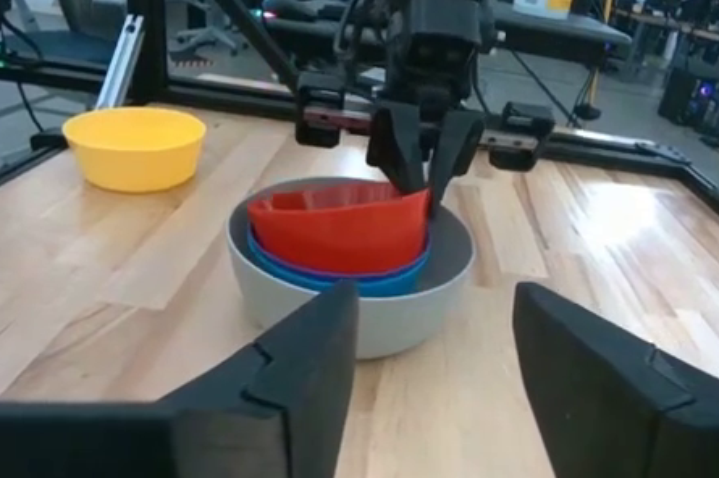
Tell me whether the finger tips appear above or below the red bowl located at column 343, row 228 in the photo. below
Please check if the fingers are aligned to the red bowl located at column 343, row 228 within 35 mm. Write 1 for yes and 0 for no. 0
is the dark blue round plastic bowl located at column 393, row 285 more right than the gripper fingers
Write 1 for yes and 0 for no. 0
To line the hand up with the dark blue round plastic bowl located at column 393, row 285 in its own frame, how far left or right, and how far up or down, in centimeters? 1.3 cm left, then 8.4 cm down
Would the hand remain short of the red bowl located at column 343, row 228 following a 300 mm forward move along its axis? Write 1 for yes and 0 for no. 0
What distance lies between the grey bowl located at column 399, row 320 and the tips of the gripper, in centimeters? 18.2 cm
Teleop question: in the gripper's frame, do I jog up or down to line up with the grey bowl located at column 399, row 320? down
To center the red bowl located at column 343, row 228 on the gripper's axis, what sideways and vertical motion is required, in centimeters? 4.0 cm left, then 5.2 cm down
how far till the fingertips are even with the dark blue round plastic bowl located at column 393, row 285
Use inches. 6.3 in
